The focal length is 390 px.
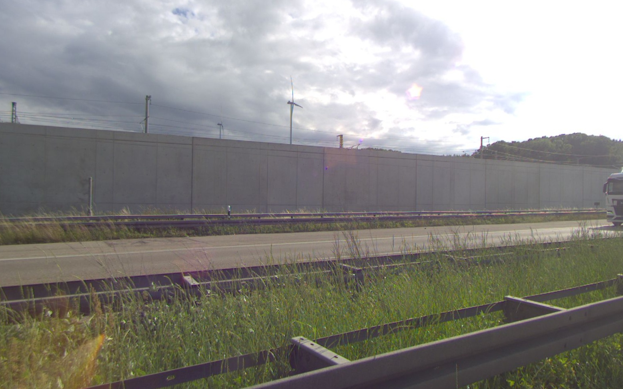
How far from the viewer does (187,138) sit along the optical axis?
2402cm

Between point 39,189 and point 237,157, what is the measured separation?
11.3 metres

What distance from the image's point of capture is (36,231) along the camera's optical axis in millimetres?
14585

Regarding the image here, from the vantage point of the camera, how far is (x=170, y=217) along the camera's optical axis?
17731mm

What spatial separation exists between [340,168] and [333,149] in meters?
1.54

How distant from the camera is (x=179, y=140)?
23789 millimetres

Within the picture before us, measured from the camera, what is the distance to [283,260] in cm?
953

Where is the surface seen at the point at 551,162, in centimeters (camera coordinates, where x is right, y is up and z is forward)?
(2822, 360, 4839)

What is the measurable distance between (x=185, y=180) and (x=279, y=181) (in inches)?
264

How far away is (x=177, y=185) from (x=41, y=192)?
7120 millimetres

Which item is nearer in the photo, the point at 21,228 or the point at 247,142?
the point at 21,228

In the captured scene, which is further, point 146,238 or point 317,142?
point 317,142

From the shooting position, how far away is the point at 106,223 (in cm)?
1622

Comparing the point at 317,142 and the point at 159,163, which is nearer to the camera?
the point at 159,163

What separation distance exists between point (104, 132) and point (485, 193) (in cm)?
3548

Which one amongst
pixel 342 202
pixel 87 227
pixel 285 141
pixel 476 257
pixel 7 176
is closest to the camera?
pixel 476 257

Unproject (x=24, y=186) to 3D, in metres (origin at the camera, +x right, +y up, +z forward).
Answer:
(-14.74, 0.40, 19.38)

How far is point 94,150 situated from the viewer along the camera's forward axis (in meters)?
21.2

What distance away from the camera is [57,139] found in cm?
2020

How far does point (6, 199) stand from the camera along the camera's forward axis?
19.0 meters

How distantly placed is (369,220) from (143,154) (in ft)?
46.2

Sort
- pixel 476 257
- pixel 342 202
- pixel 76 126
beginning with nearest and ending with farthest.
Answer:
pixel 476 257 → pixel 76 126 → pixel 342 202

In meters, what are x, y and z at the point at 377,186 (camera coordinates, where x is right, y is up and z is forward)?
(5.40, 0.60, 32.95)
